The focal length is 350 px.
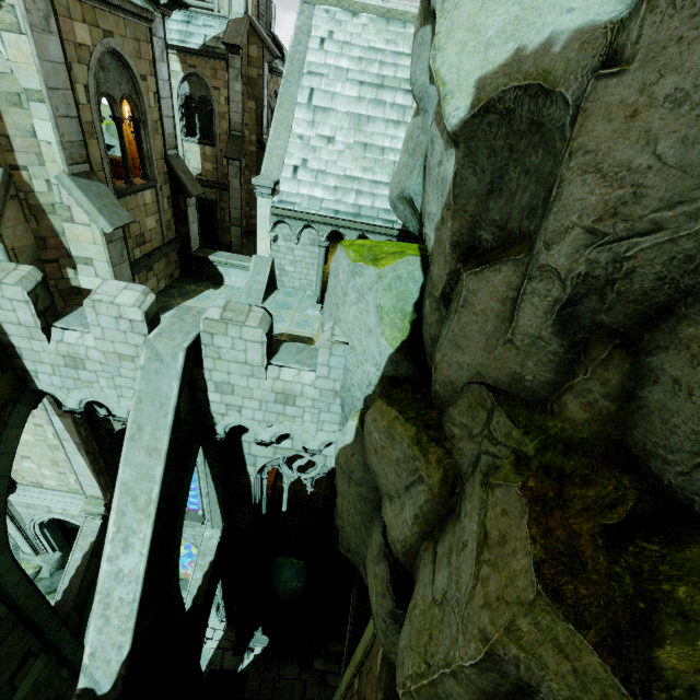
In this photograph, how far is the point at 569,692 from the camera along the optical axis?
264 cm

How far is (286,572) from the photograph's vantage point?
18.3m

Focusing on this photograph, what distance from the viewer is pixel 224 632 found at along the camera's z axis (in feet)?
55.6

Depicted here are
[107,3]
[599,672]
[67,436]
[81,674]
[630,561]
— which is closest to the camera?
[599,672]

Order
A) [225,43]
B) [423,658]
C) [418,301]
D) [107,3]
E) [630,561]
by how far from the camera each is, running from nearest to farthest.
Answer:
[630,561], [423,658], [418,301], [107,3], [225,43]

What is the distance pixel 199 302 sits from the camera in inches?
464

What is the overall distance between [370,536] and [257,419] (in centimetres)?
371

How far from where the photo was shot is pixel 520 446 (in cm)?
388

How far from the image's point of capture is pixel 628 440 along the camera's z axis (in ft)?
11.1

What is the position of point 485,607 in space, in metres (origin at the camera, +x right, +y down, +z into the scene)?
(1.23, 2.34, 3.18)

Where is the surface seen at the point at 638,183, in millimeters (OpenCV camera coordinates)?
(2271, -1314, 2758)

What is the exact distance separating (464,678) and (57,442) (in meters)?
13.8

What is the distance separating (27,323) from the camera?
735 cm

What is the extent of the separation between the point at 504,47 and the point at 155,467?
8.32 meters

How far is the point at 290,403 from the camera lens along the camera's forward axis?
26.2 ft

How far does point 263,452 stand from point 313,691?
13430 mm

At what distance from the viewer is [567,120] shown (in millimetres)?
3164

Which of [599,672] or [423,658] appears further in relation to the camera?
[423,658]

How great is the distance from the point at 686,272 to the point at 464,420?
2713 millimetres

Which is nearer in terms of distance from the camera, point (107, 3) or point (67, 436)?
point (107, 3)

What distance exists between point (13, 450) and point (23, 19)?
8738 millimetres

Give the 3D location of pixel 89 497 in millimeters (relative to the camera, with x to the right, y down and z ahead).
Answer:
(-9200, 5188, 12344)

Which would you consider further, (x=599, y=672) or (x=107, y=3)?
(x=107, y=3)
